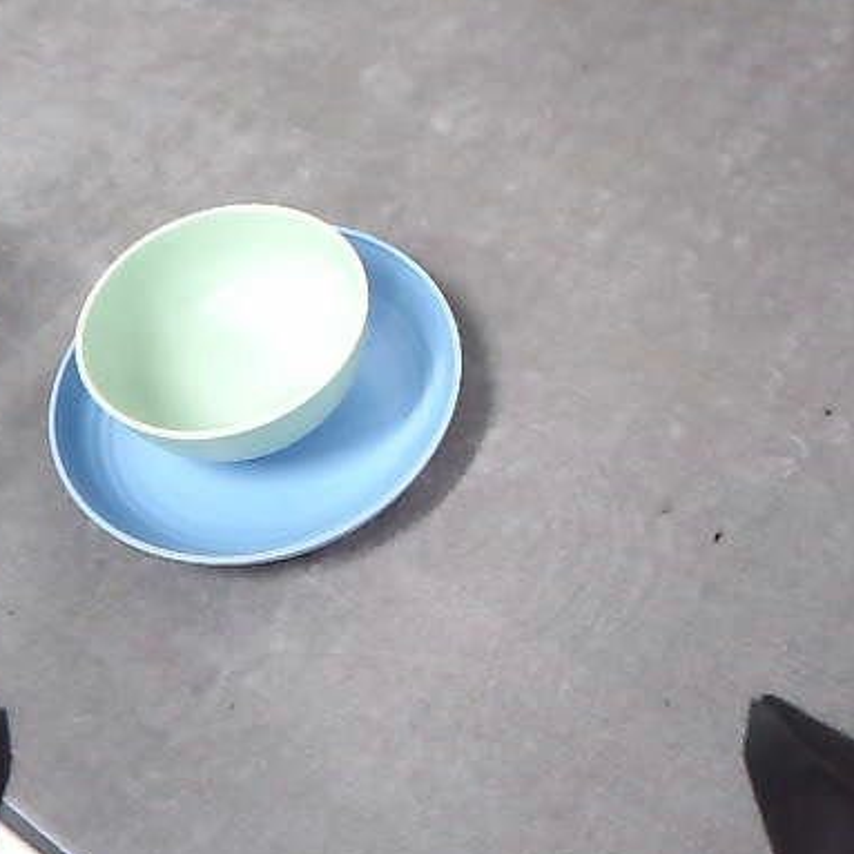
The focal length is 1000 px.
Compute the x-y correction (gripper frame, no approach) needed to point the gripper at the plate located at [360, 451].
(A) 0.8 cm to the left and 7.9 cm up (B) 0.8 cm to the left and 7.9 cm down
B

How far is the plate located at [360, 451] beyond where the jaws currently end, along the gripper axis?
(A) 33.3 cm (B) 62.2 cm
A

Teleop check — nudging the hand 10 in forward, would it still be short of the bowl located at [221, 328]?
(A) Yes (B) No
A

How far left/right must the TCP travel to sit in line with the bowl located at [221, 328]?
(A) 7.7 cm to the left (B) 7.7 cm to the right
A

